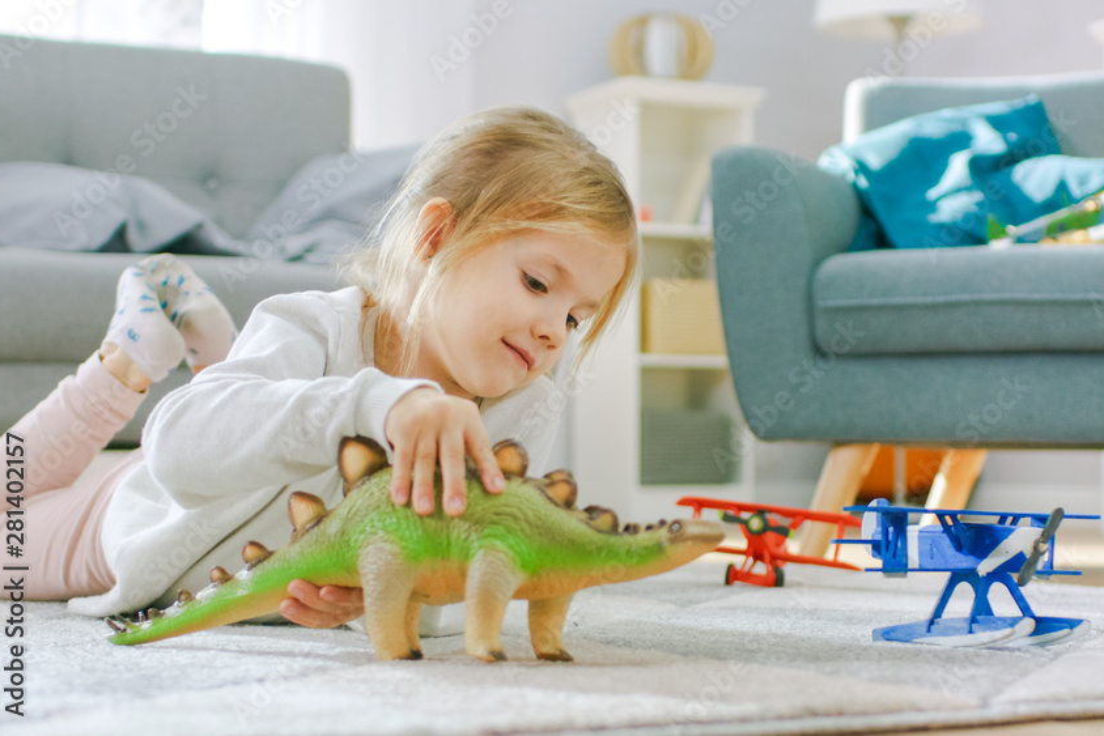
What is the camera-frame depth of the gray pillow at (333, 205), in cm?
216.8
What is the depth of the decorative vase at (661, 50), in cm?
309.0
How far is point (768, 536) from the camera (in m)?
1.326
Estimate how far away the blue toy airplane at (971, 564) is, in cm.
82.1
